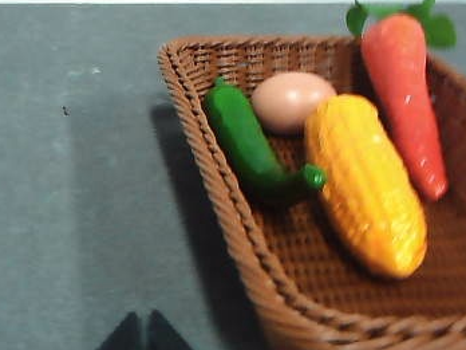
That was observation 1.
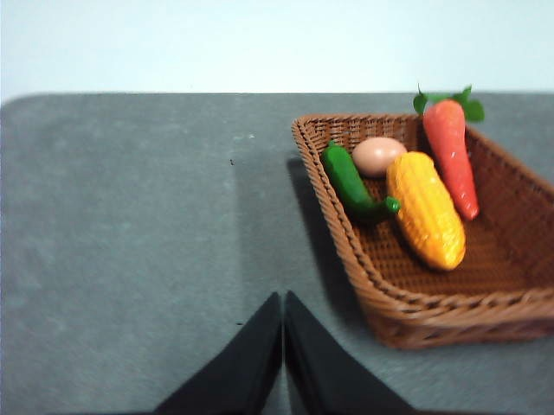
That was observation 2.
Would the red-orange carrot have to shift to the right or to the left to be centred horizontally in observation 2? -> left
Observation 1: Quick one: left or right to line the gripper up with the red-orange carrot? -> right
